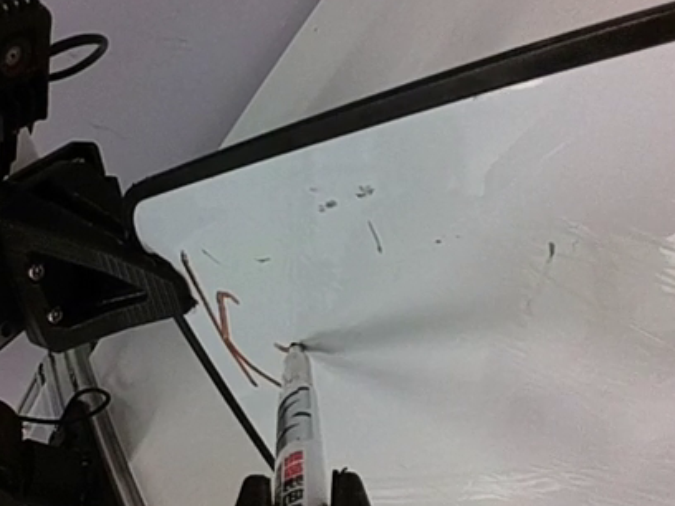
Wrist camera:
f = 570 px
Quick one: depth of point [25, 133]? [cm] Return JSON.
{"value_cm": 22.3}
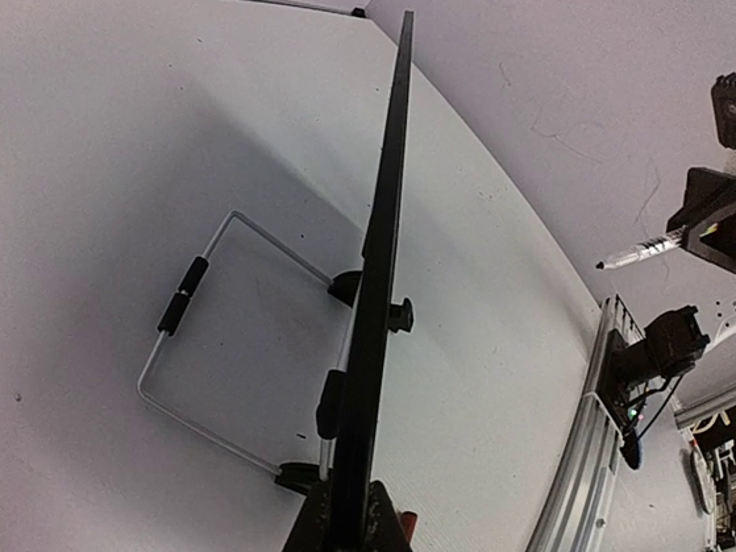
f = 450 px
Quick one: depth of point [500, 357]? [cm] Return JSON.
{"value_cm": 45.7}
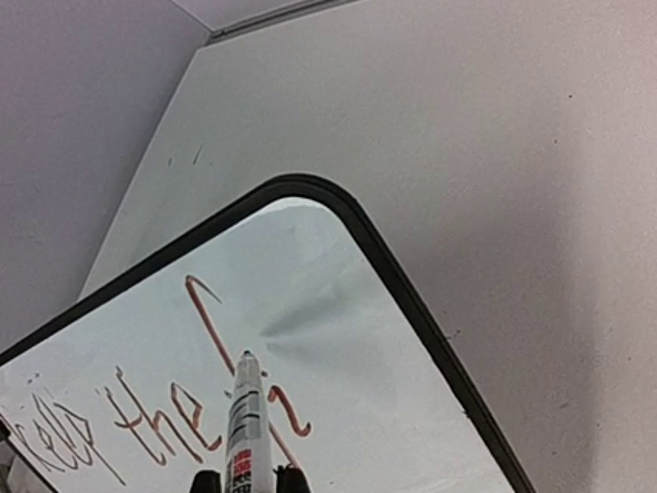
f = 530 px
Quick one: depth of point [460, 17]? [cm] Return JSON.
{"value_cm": 40.9}
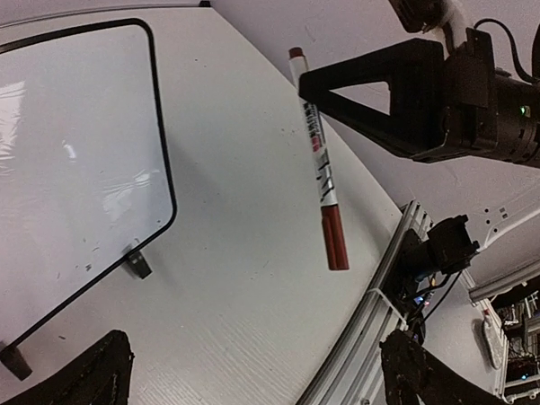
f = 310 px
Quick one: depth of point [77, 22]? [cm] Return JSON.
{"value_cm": 40.4}
